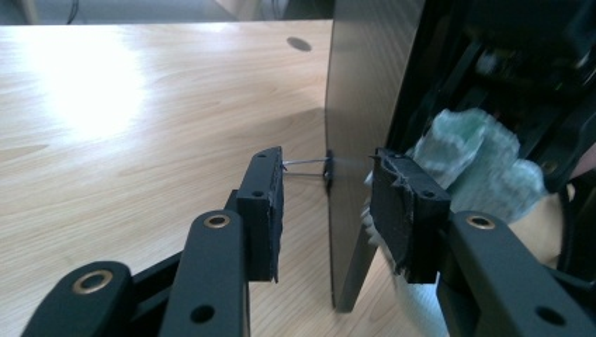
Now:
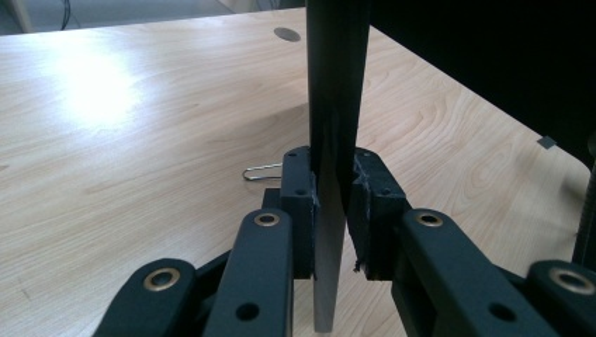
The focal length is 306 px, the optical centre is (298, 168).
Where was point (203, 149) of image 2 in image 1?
[224, 143]
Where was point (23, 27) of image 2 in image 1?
[28, 18]
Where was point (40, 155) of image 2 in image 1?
[76, 137]
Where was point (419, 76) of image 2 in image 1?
hidden
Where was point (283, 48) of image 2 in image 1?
[295, 56]
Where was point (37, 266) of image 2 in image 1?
[78, 237]
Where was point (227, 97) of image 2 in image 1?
[245, 98]
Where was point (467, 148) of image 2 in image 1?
hidden
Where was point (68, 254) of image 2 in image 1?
[105, 229]
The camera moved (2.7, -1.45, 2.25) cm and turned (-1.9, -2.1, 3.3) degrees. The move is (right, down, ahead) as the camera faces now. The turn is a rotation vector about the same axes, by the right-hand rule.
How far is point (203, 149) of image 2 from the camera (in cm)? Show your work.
Same point in image 1: (224, 143)
Lens distortion: small
Without the rotation = (224, 143) rotated by (1.9, 2.1, -3.3) degrees = (234, 137)
Shift in x = 234 - 203 = 31 px
Pixels from centre = 234 - 298 = -64 px
Depth = (focal length * move right - pixels from centre * move ahead) / shift = (306 * 2.7 - (-64) * 2.25) / 31 = (826.2 - (-144)) / 31 = 970.2 / 31 = 31.3 cm
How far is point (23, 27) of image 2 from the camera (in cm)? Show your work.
Same point in image 1: (28, 18)
Lens distortion: small
Without the rotation = (28, 18) rotated by (1.9, 2.1, -3.3) degrees = (35, 26)
Shift in x = 35 - 23 = 12 px
Pixels from centre = 35 - 298 = -263 px
Depth = (focal length * move right - pixels from centre * move ahead) / shift = (306 * 2.7 - (-263) * 2.25) / 12 = (826.2 - (-591.75)) / 12 = 1417.95 / 12 = 118.2 cm
